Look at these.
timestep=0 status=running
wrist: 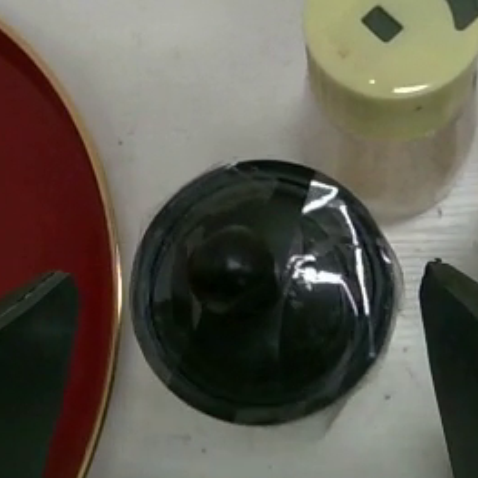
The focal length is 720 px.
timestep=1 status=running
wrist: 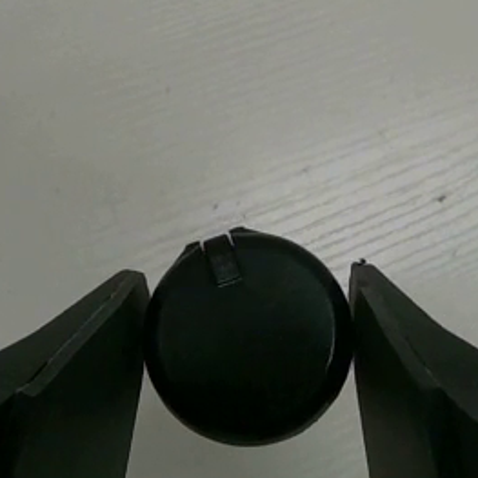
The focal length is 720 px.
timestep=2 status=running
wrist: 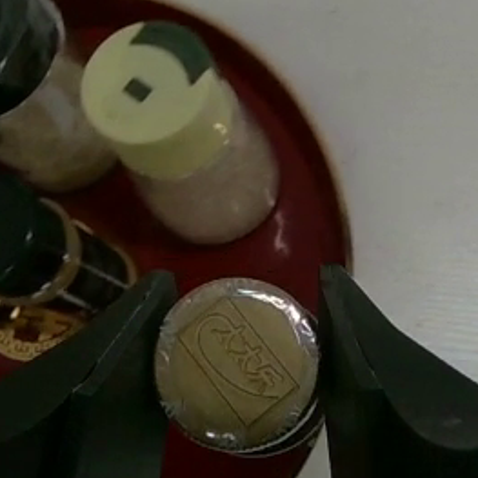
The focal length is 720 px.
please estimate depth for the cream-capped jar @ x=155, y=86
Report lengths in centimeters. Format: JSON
{"result_cm": 24.1}
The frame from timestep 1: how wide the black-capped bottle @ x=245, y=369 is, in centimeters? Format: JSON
{"result_cm": 3.9}
